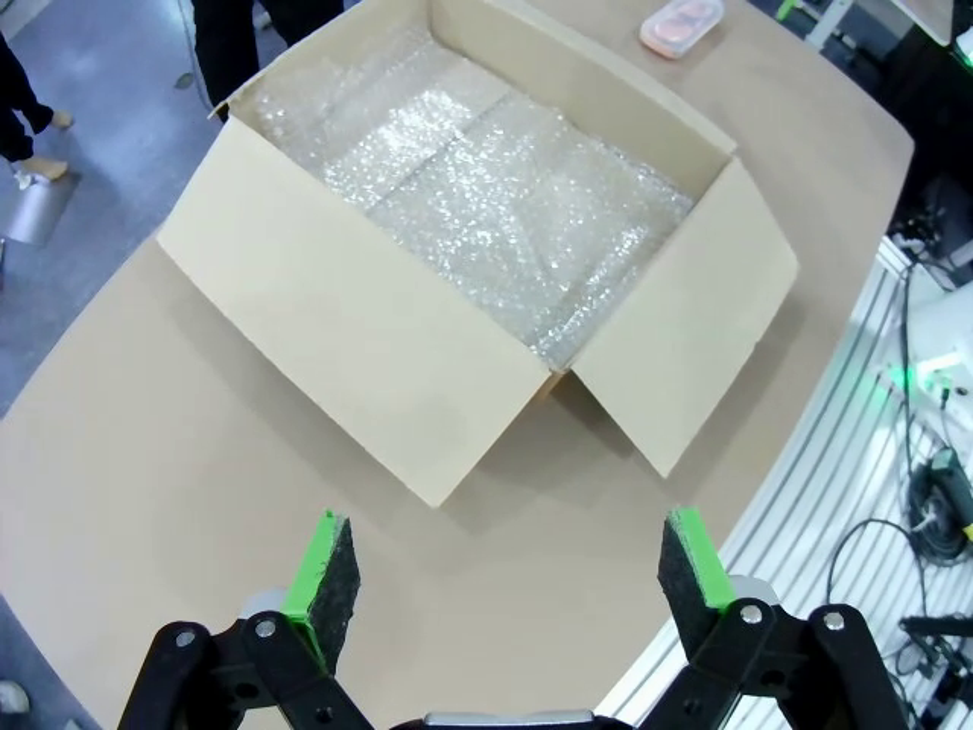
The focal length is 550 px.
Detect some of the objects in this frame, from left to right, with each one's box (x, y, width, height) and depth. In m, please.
- open cardboard box: [160, 0, 638, 506]; 0.371 m
- clear bubble wrap: [242, 27, 451, 344]; 0.483 m

